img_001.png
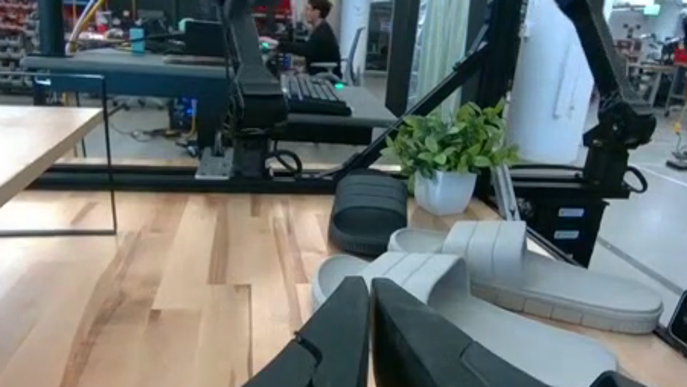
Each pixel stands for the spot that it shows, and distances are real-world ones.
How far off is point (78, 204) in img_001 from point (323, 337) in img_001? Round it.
64 cm.

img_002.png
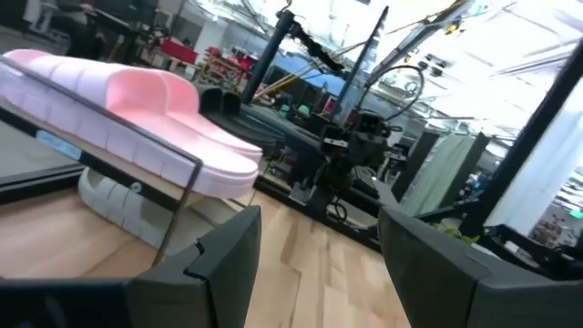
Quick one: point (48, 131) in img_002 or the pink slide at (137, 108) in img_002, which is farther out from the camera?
The pink slide at (137, 108) in img_002.

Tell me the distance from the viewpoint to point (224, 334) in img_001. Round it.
40 cm.

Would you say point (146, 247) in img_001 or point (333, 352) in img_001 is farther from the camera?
Point (146, 247) in img_001.

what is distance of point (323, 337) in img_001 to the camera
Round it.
7 cm.

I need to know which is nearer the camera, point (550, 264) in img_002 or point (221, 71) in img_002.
Point (550, 264) in img_002.

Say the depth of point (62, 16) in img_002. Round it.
313 cm.

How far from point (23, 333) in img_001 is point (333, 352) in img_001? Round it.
41 cm.

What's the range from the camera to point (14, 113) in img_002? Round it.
24 cm.

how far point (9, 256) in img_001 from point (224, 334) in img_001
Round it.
26 cm.

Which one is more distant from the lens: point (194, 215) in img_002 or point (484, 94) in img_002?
Point (484, 94) in img_002.

